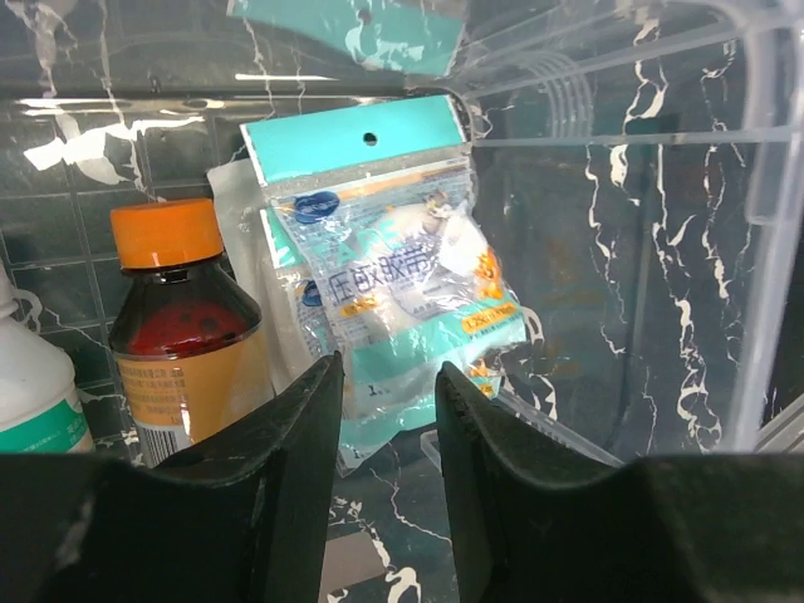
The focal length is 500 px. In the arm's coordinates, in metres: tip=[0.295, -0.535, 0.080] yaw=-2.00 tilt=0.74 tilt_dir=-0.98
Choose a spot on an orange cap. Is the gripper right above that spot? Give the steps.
Orange cap: pixel (171, 233)
Going straight down, the gripper lands at: (363, 348)
Error right in the picture ≈ -0.055 m
Error up in the picture ≈ 0.042 m
Picture right, in the arm's axes = (cos(yaw), sin(yaw)) = (cos(-2.00), sin(-2.00)) = (-0.416, -0.909)
Picture up, in the arm's axes = (-sin(yaw), cos(yaw)) = (0.909, -0.416)
Move = error right × picture right + error up × picture up = -0.055 × (-0.416, -0.909) + 0.042 × (0.909, -0.416) = (0.061, 0.033) m
Goal = tip + move = (0.295, -0.535) + (0.061, 0.033) = (0.356, -0.502) m
Distance to move = √(0.061² + 0.033²) = 0.069 m
Lined up (within 0.02 m)? 0.069 ≥ 0.02, so no
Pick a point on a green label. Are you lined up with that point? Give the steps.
Green label: pixel (57, 430)
Going straight down, the gripper lands at: (363, 348)
Error right in the picture ≈ -0.090 m
Error up in the picture ≈ -0.010 m
Picture right, in the arm's axes = (cos(yaw), sin(yaw)) = (cos(-2.00), sin(-2.00)) = (-0.416, -0.909)
Picture up, in the arm's axes = (-sin(yaw), cos(yaw)) = (0.909, -0.416)
Move = error right × picture right + error up × picture up = -0.090 × (-0.416, -0.909) + (-0.010) × (0.909, -0.416) = (0.028, 0.086) m
Goal = tip + move = (0.295, -0.535) + (0.028, 0.086) = (0.323, -0.449) m
Distance to move = √(0.028² + 0.086²) = 0.090 m
Lined up (within 0.02 m)? 0.090 ≥ 0.02, so no
